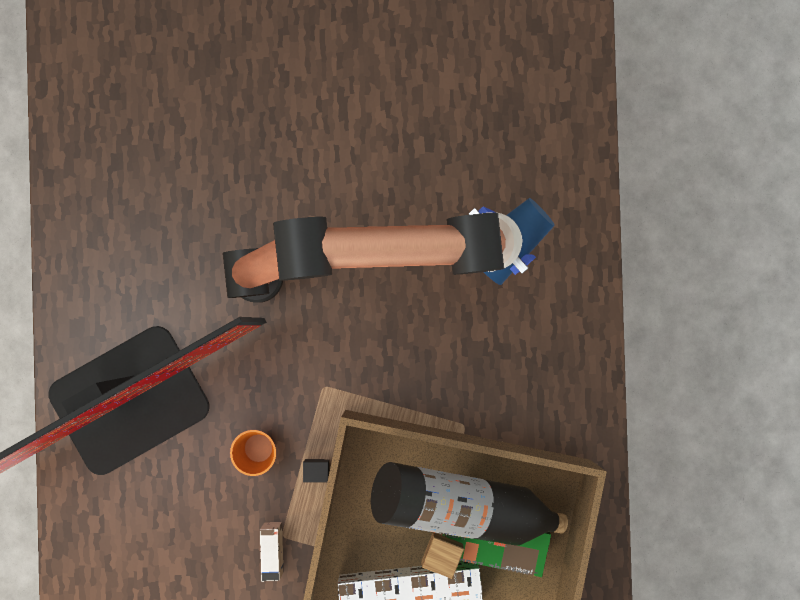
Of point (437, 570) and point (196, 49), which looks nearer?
point (437, 570)

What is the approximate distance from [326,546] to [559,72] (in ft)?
2.781

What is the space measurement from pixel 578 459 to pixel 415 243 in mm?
668

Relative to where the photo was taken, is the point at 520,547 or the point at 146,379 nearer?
the point at 146,379

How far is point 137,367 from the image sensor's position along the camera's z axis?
212.6cm

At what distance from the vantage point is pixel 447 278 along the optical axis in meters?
2.139

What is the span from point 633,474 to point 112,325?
4.247 feet

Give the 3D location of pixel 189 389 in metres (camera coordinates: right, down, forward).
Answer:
(-0.336, 0.143, 2.125)

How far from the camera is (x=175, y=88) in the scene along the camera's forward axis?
7.034ft

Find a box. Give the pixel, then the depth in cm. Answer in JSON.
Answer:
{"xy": [271, 551], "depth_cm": 205.6}

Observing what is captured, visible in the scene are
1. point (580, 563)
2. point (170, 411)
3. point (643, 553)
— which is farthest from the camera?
point (643, 553)

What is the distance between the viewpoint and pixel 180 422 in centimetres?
212.4

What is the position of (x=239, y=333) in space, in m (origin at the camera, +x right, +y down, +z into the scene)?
(-0.233, 0.049, 1.935)

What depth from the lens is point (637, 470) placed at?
9.577 ft

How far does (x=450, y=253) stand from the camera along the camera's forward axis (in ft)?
5.156

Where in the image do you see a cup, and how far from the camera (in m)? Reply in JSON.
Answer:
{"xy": [253, 452], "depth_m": 2.129}

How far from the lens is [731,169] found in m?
2.932

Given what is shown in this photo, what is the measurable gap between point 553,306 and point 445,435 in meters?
0.289

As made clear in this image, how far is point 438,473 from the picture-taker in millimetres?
1914
